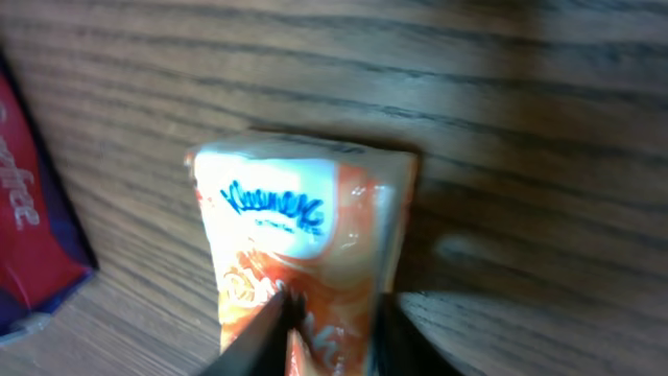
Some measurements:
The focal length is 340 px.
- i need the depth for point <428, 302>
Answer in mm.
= 100
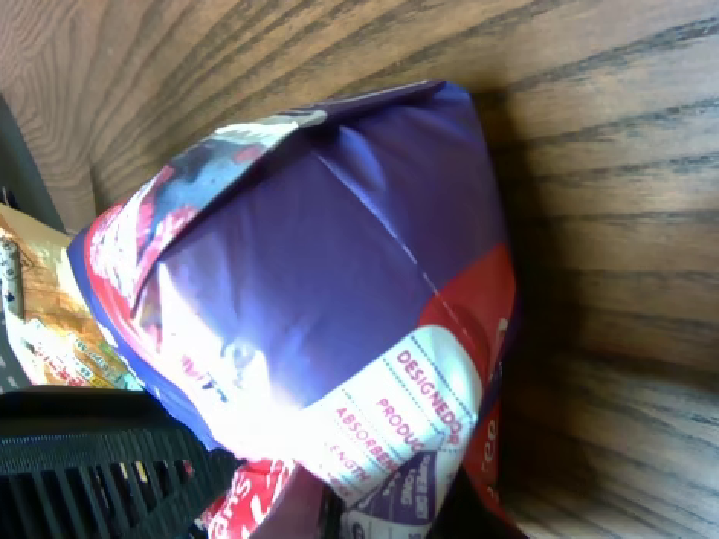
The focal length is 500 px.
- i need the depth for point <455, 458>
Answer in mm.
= 71
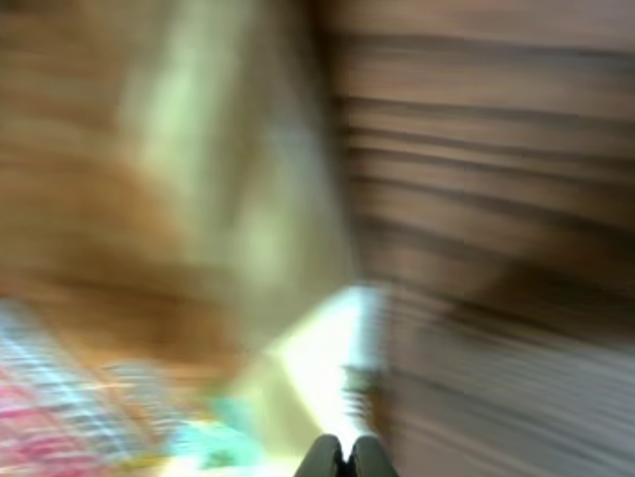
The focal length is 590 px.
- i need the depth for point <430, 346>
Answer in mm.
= 106
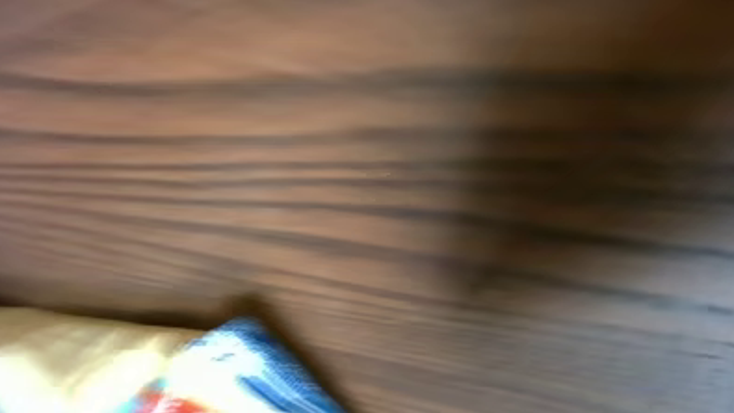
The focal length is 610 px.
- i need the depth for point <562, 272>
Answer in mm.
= 83
